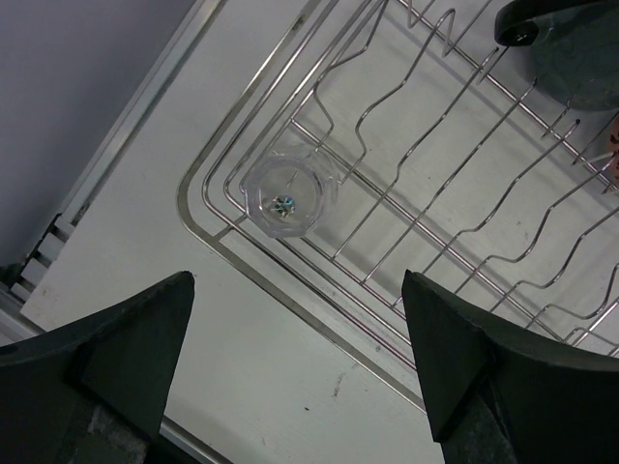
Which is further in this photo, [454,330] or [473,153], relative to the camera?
[473,153]

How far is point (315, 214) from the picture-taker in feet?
0.689

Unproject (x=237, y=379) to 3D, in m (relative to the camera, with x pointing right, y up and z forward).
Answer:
(-0.069, -0.127, 0.330)

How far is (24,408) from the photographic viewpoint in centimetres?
6.5

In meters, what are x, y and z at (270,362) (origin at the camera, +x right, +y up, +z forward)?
(-0.039, -0.111, 0.327)

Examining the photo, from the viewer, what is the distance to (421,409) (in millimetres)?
329

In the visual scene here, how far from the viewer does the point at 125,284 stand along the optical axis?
319mm

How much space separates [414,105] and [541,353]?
0.250 metres

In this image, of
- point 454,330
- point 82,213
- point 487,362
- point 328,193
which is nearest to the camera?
point 487,362

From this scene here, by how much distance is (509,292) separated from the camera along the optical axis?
0.308m

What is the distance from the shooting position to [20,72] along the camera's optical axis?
0.225 m

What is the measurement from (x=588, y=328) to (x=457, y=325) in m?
0.287

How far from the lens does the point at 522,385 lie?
73mm

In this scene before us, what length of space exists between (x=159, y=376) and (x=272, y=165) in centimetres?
12.4

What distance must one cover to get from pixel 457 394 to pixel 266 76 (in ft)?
0.863

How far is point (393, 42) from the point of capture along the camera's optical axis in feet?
0.926

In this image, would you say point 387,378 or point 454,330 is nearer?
point 454,330

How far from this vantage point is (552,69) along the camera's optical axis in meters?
0.238

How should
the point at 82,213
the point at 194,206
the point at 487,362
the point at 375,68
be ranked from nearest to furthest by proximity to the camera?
the point at 487,362 < the point at 375,68 < the point at 194,206 < the point at 82,213

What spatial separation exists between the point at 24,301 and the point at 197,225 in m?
0.177

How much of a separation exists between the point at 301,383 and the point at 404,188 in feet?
0.620

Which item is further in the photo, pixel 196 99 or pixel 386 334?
pixel 386 334

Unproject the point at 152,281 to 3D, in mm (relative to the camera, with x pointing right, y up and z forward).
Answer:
(-138, -40, 318)
